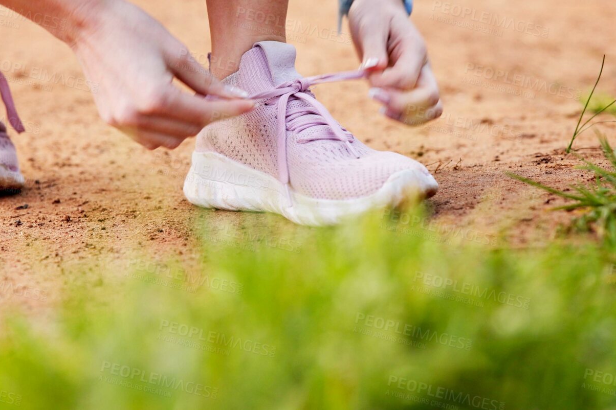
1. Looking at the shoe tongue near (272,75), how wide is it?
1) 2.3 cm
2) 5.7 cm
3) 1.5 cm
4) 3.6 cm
2)
